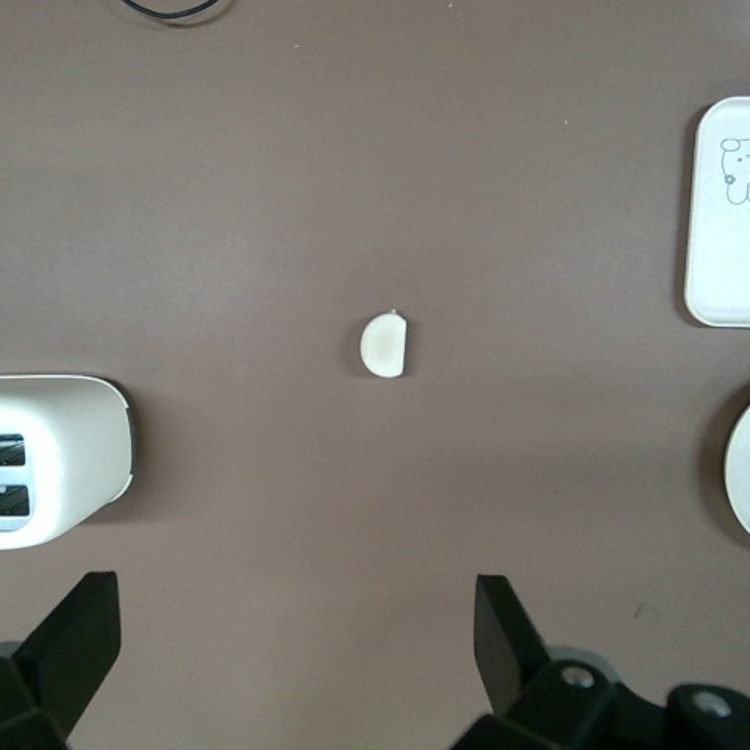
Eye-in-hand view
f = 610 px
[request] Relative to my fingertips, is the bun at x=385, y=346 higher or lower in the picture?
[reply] Higher.
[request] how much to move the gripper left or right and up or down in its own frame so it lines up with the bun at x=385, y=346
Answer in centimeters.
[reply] right by 5.9; up by 5.9
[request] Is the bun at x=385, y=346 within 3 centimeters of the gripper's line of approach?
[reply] No.
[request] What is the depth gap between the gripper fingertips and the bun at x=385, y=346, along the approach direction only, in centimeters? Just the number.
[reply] 43.9
